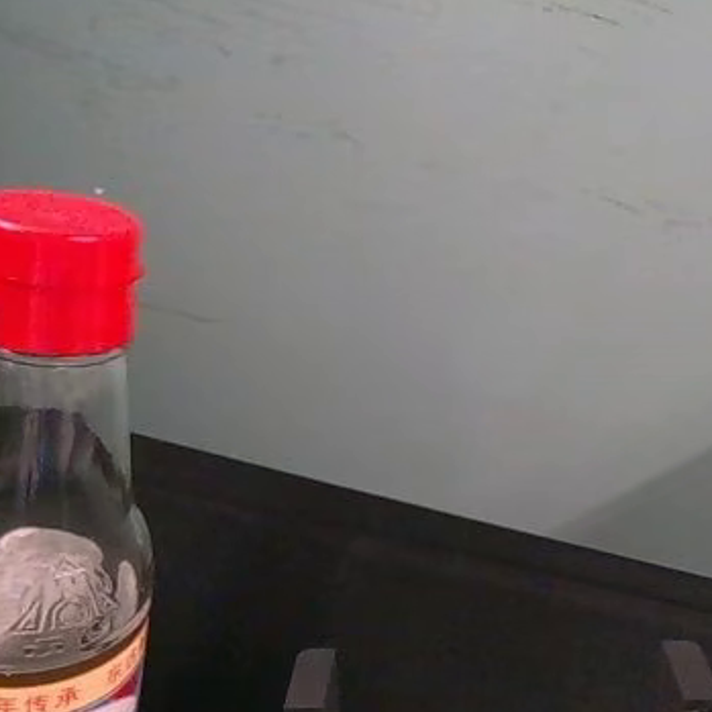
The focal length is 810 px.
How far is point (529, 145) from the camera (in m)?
0.635
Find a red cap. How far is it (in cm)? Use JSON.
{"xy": [47, 262], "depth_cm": 15.3}
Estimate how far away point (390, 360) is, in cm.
71.4
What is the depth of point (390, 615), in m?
0.335
